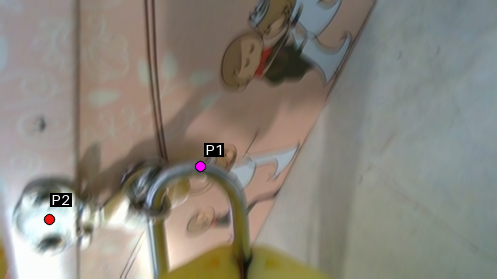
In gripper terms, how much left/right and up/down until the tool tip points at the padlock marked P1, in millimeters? Left 10 mm and up 33 mm.
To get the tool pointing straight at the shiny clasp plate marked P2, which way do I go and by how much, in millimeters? Left 42 mm and up 27 mm.
